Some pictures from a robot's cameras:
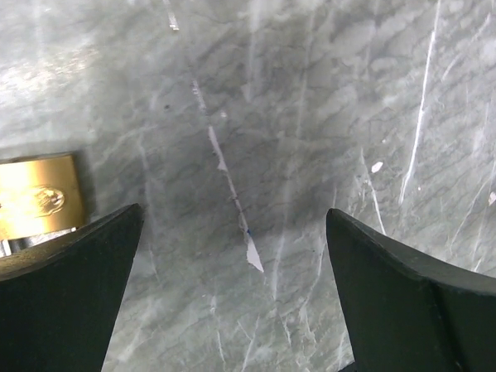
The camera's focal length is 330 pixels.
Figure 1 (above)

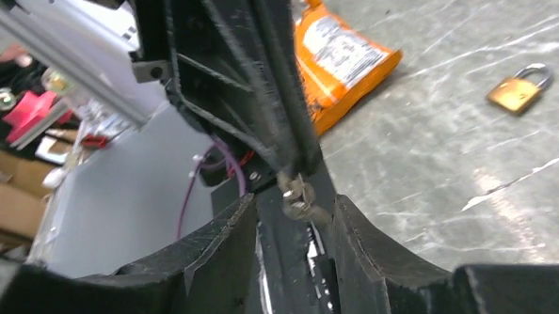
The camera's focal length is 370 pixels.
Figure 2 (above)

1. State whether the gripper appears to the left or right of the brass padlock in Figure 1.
Right
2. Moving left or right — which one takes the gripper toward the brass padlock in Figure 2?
Right
